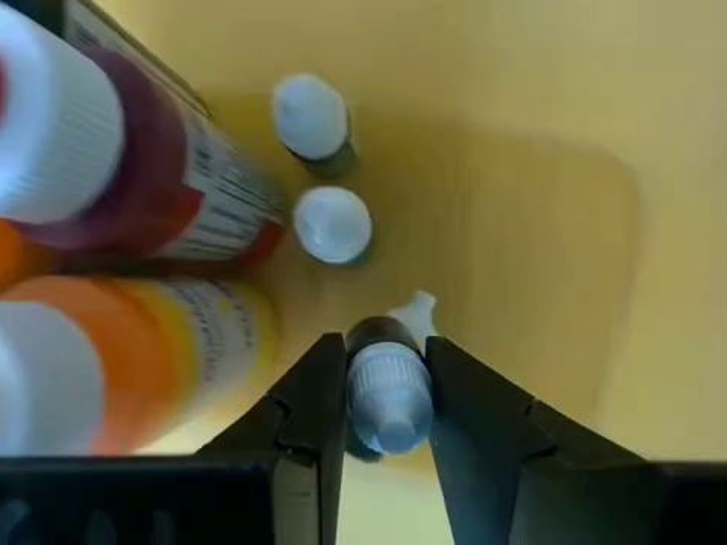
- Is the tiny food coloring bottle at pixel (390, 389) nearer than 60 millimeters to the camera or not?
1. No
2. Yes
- 1
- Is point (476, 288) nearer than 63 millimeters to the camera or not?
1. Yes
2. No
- 2
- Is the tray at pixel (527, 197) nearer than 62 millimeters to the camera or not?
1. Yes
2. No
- 2
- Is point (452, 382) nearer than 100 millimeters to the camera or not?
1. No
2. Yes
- 2
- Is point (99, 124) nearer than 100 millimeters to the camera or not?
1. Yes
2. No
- 1
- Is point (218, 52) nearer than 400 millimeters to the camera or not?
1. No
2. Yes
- 2
